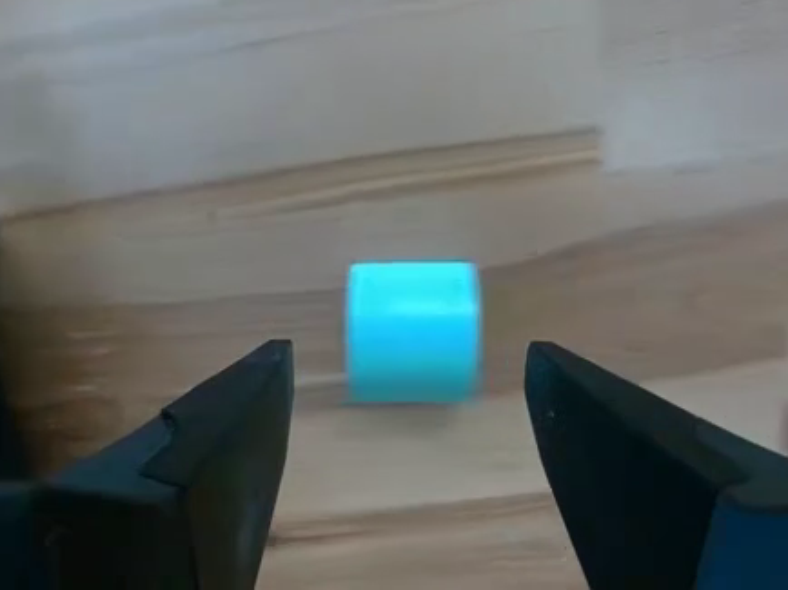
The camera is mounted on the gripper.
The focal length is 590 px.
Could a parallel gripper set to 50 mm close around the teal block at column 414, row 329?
yes

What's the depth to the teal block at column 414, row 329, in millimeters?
It's about 130 mm away.

